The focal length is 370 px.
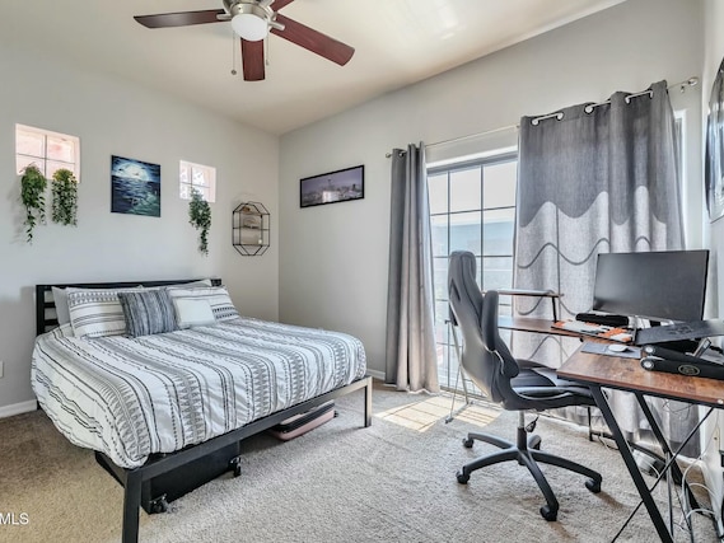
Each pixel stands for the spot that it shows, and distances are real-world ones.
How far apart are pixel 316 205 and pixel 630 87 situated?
2.88 m

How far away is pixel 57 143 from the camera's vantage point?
2.90 m

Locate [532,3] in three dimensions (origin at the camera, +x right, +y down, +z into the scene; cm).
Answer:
(108, -171, 239)

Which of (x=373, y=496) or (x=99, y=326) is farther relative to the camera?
(x=99, y=326)

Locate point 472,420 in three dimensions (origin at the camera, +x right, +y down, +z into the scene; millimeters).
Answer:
(800, 1085, 2707)

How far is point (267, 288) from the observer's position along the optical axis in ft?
14.8

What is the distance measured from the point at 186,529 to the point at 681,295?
2.46 m

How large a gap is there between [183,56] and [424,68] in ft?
6.44

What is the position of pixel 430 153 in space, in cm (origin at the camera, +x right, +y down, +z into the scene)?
(61, -106, 332)

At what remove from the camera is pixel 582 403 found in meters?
1.78

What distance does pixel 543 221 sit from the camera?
265 centimetres

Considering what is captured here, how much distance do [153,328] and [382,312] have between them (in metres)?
2.03

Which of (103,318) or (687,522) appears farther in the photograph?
(103,318)

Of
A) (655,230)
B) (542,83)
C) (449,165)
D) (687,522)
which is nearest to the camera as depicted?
(687,522)

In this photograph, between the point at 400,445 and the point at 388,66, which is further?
the point at 388,66

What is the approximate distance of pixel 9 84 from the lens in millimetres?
2615

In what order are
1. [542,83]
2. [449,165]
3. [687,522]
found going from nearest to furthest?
[687,522] < [542,83] < [449,165]

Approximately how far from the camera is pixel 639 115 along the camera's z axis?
2312 millimetres

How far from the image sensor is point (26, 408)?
270 centimetres

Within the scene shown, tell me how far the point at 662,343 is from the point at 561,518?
0.89 m

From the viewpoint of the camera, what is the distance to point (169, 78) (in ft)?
10.4

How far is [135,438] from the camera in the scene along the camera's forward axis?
1416 millimetres

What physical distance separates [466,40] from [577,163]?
1.21 meters
